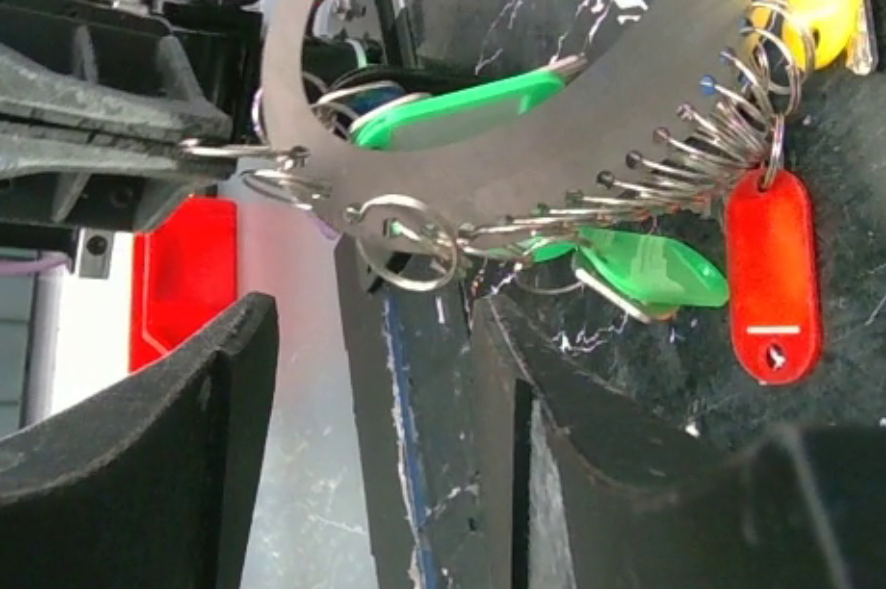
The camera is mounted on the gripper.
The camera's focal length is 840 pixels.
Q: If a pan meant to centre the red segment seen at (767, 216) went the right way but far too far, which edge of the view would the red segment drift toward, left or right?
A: left
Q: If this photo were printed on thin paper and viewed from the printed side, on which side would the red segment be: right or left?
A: right
